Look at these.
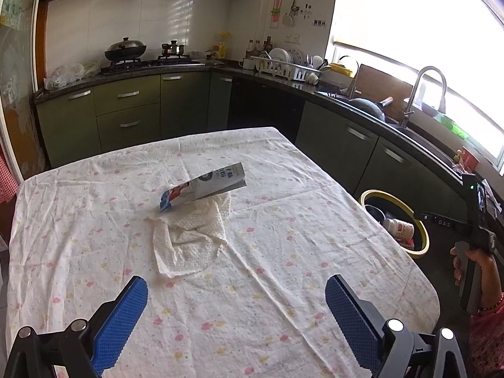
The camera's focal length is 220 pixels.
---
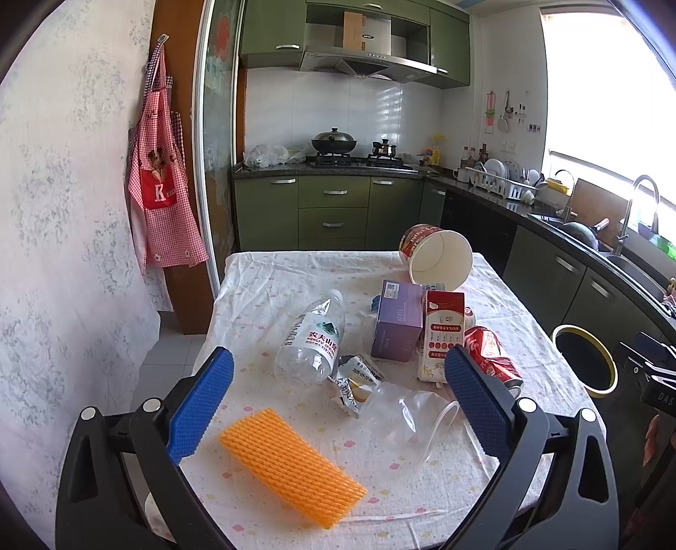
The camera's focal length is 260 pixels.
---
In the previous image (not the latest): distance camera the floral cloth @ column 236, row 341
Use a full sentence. The floral cloth @ column 236, row 341 lies at roughly 0.188 m from the camera.
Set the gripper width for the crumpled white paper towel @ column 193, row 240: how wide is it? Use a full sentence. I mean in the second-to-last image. In reality, the crumpled white paper towel @ column 193, row 240 is 0.092 m wide.
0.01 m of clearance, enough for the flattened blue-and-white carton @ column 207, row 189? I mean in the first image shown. No
